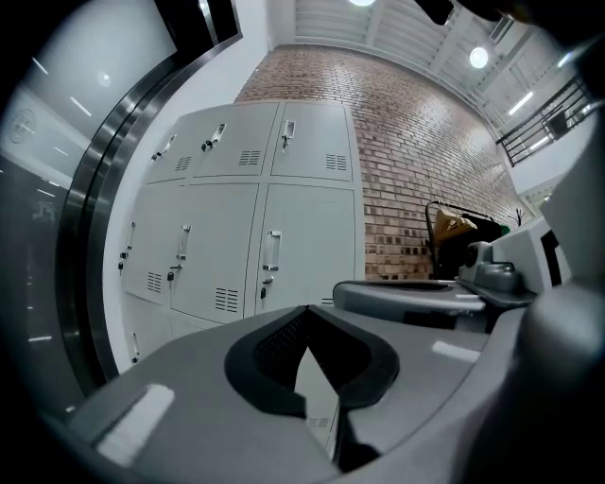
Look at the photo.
the lockers located at (312, 237) distance to camera: 38 centimetres
the point at (321, 125) distance to camera: 46 centimetres
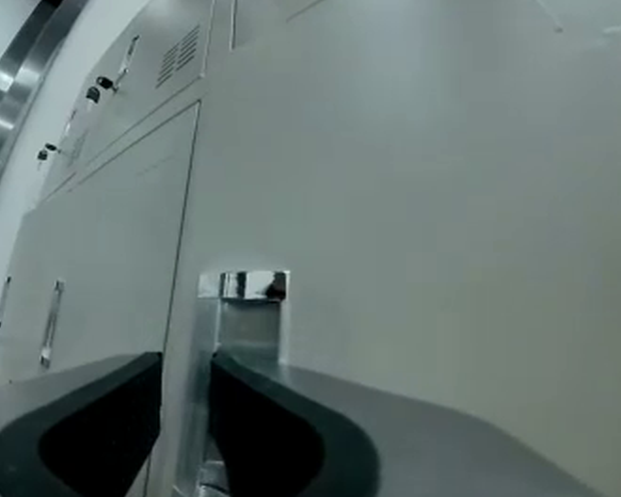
the handle located at (245, 287) distance to camera: 13 centimetres
the point at (98, 110) distance to camera: 35 centimetres
